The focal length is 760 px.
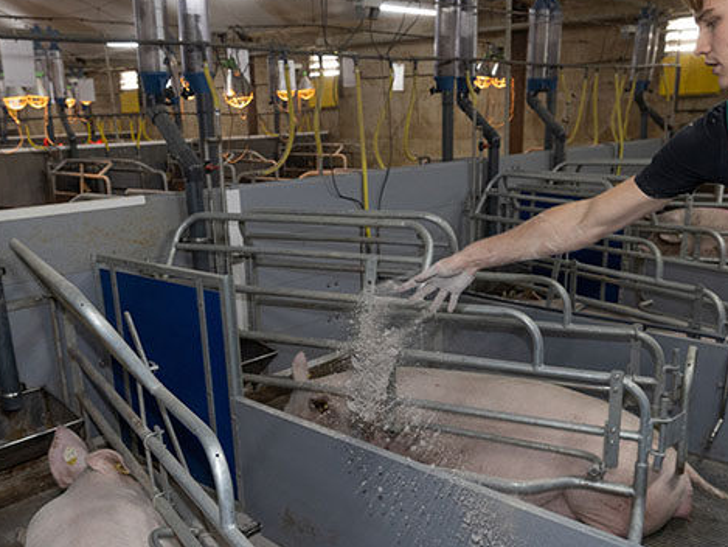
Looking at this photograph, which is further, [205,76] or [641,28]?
[641,28]

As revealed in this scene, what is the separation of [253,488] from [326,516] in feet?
1.51

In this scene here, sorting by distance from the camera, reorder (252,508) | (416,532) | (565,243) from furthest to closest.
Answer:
(252,508), (416,532), (565,243)

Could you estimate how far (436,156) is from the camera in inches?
530

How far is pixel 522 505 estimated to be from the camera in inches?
78.1

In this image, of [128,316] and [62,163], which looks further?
[62,163]

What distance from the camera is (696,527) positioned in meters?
2.96

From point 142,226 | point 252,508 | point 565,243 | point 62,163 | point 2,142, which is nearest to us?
point 565,243

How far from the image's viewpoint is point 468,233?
6.23m

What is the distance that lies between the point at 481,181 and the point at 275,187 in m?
2.16

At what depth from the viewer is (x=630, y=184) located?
6.07 ft

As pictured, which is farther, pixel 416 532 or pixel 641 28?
pixel 641 28

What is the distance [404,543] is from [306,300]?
1222 mm

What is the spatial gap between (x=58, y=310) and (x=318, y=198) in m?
1.97

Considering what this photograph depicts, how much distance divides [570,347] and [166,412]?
2.70m

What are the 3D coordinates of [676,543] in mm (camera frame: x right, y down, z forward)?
(1268, 1090, 2874)

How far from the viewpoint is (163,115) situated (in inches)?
169

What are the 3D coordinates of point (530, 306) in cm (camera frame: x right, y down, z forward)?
(83, 18, 373)

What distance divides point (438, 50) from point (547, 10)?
1.39m

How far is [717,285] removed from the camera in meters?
4.71

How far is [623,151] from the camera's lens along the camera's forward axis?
7.44m

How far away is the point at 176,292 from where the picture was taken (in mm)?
3047

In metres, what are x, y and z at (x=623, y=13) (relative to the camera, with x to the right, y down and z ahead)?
(3.19, -3.11, 9.53)
